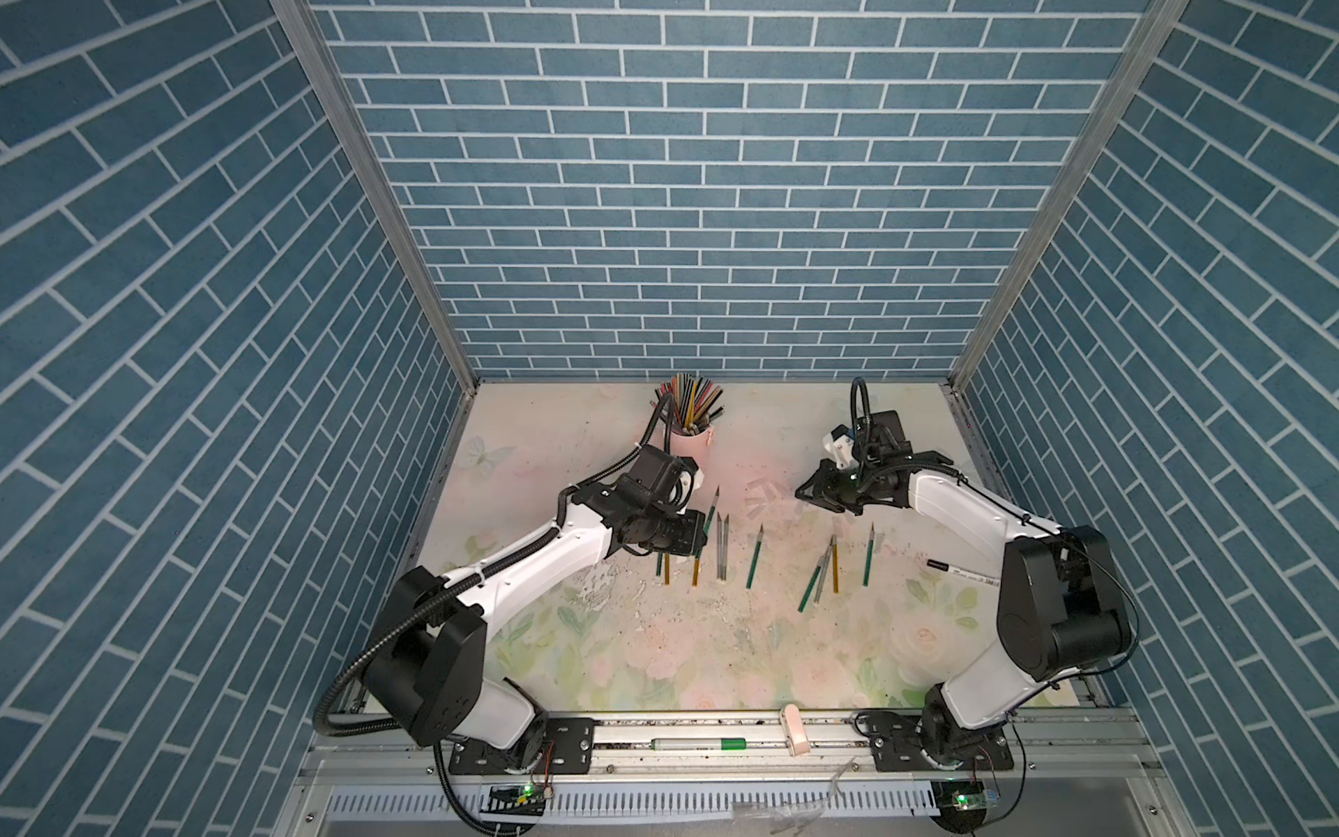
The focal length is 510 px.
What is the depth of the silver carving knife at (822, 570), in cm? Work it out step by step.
Opposite edges: (814, 601), (829, 540)
Physical size ≈ 11.5 cm
Apparent size = √((829 - 814)² + (601 - 540)²) = 63 px
Depth = focal length × physical size / apparent size = 510 × 11.5 / 63 = 93.1 cm
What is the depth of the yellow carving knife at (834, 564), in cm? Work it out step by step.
Opposite edges: (834, 535), (834, 592)
Physical size ≈ 10.7 cm
Apparent size = 592 - 535 = 57 px
Depth = focal length × physical size / apparent size = 510 × 10.7 / 57 = 95.7 cm
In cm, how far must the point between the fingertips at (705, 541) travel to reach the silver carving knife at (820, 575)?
24.0
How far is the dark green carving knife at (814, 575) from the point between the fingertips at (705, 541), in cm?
23.2
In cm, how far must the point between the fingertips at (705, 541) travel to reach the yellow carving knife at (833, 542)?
27.7
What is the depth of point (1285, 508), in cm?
58.1
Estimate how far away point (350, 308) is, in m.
0.841
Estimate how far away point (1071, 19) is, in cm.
73.4
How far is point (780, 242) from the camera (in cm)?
99.5
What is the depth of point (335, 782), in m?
0.729
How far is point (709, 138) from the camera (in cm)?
84.9
